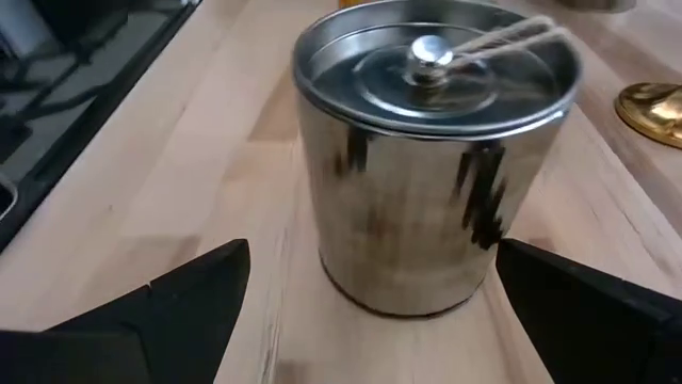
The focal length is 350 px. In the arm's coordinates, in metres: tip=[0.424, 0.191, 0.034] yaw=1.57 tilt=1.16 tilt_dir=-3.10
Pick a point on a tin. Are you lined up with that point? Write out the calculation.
Tin: pixel (432, 149)
Where the gripper would land if it went straight down: (381, 252)
Offset right in the picture ≈ 0.012 m
Offset up in the picture ≈ -0.006 m, ignoring height (the point only appears above the landing spot because of the viewpoint)
Picture right, in the arm's axes = (cos(yaw), sin(yaw)) = (cos(1.57), sin(1.57)) = (0.001, 1.000)
Picture up, in the arm's axes = (-sin(yaw), cos(yaw)) = (-1.000, 0.001)
Move = offset right × picture right + offset up × picture up = 0.012 × (0.001, 1.000) + (-0.006) × (-1.000, 0.001) = (0.006, 0.012) m
Target = tip + move = (0.424, 0.191) + (0.006, 0.012) = (0.430, 0.203) m
Distance to move = √(0.006² + 0.012²) = 0.013 m
Lined up (within 0.02 m)? 0.013 < 0.02, so yes
